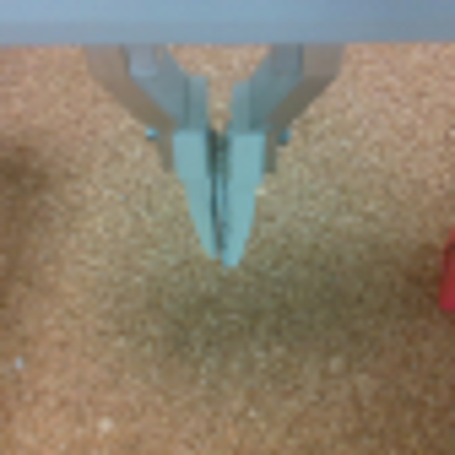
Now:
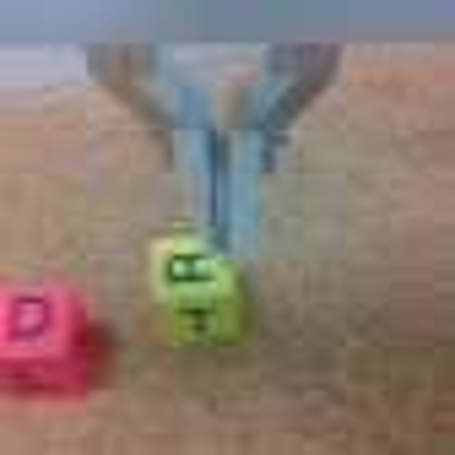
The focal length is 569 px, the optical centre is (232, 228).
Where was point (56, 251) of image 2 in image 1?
out of view
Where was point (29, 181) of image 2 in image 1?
[435, 87]
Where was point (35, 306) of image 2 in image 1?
out of view
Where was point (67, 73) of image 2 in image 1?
out of view
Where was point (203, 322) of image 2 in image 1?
out of view
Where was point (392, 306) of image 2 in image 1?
out of view
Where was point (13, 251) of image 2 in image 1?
[428, 160]
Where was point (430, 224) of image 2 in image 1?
out of view
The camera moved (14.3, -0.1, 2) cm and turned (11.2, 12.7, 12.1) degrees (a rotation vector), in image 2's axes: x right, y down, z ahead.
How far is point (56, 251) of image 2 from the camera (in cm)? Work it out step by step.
In image 1: out of view, so can't triangulate
Depth by eye ≈ 29.4 cm
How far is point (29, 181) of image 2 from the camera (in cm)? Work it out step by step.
In image 1: (435, 87)
Lens distortion: small
With the camera's turn undone = (435, 87) rotated by (-11.2, -12.7, -12.1) degrees = (278, 181)
Disparity in x = 278 - 29 = 249 px
Pixels from centre = 278 - 232 = 46 px
Depth = (focal length * move right - pixels from centre * move ahead) / disparity = (569 * 14.3 - 46 * 2) / 249 = (8136.7 - 92) / 249 = 8044.7 / 249 = 32.3 cm
